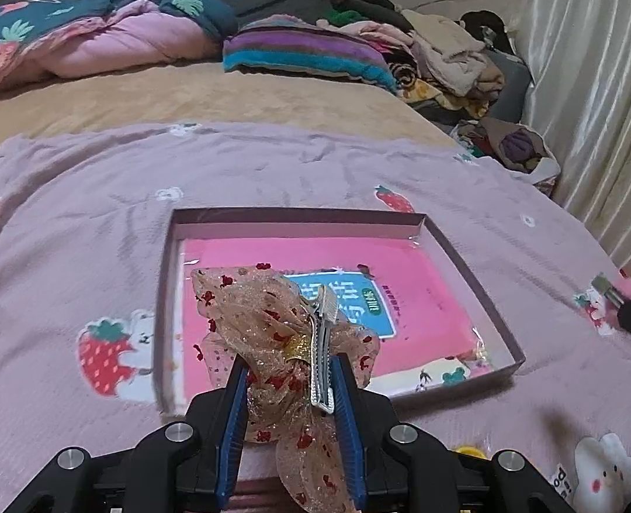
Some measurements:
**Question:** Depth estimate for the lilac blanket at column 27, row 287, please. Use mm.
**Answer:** 255

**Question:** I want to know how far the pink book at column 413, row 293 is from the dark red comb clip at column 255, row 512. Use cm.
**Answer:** 26.5

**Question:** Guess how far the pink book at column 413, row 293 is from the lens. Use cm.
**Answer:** 37.0

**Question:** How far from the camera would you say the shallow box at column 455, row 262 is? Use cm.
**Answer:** 38.6

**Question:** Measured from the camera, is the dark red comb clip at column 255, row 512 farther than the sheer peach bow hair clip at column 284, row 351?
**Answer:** Yes.

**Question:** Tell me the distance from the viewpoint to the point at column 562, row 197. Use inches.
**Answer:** 55.7

